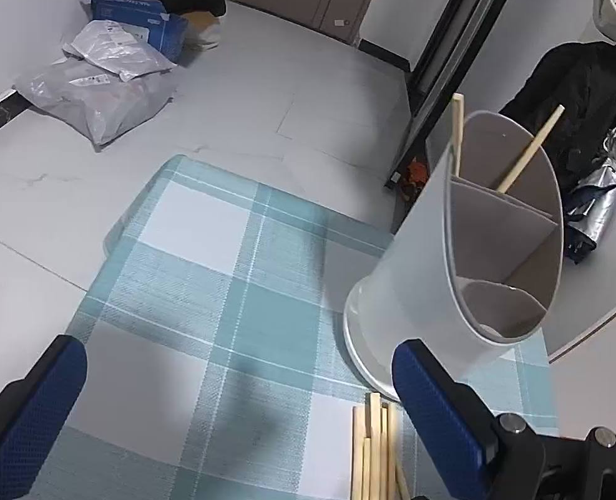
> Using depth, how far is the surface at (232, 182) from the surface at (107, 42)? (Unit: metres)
0.948 m.
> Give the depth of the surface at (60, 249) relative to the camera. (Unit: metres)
0.667 m.
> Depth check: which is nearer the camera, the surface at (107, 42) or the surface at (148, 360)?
The surface at (148, 360).
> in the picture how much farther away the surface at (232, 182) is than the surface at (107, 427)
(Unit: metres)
0.169 m.
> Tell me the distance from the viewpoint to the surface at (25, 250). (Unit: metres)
0.628 m.
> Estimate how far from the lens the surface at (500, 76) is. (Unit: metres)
0.942 m.
